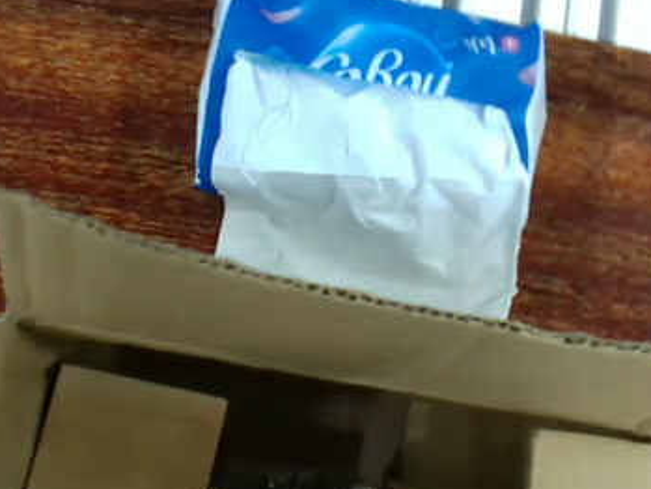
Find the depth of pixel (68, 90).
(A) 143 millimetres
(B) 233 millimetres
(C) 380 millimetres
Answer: (C)
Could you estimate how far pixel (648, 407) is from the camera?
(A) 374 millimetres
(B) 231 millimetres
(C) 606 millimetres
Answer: (B)
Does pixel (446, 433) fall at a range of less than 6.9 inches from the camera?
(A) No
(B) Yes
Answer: (A)
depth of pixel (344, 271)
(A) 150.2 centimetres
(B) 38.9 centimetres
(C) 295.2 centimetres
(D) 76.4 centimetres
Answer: (B)
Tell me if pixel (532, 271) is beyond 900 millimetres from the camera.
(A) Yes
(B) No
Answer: (B)
